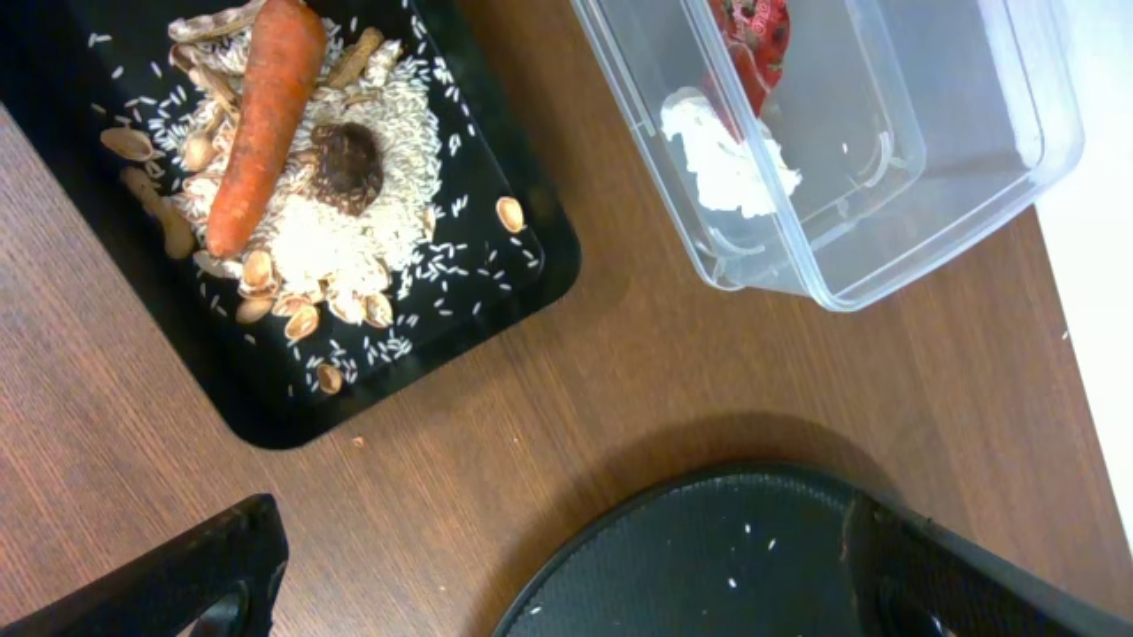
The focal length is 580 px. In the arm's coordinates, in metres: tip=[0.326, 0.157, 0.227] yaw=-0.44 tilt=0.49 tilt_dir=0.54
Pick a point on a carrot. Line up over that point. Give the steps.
Carrot: at (289, 38)
Going straight down, the gripper lands at: (449, 360)
Gap right in the image ≈ -0.072 m
Gap up in the image ≈ 0.151 m
Image right, in the arm's axes = (cos(yaw), sin(yaw)) = (cos(-0.44), sin(-0.44)) = (0.905, -0.426)
Image up, in the arm's axes = (-sin(yaw), cos(yaw)) = (0.426, 0.905)
Move = gap right * image right + gap up * image up = -0.072 * (0.905, -0.426) + 0.151 * (0.426, 0.905) = (-0.001, 0.167) m
Target = tip + move = (0.326, 0.157) + (-0.001, 0.167) = (0.325, 0.324) m
Length of the move = sqrt((-0.001)^2 + 0.167^2) = 0.167 m
Lined up to begin with (within 0.02 m)? 0.167 >= 0.02, so no
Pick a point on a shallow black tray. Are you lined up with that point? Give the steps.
Shallow black tray: at (250, 372)
Going straight down, the gripper lands at: (449, 360)
Gap right in the image ≈ -0.099 m
Gap up in the image ≈ -0.006 m
Image right, in the arm's axes = (cos(yaw), sin(yaw)) = (cos(-0.44), sin(-0.44)) = (0.905, -0.426)
Image up, in the arm's axes = (-sin(yaw), cos(yaw)) = (0.426, 0.905)
Move = gap right * image right + gap up * image up = -0.099 * (0.905, -0.426) + (-0.006) * (0.426, 0.905) = (-0.092, 0.037) m
Target = tip + move = (0.326, 0.157) + (-0.092, 0.037) = (0.234, 0.194) m
Length of the move = sqrt((-0.092)^2 + 0.037^2) = 0.099 m
Lined up (within 0.02 m)? 0.099 >= 0.02, so no
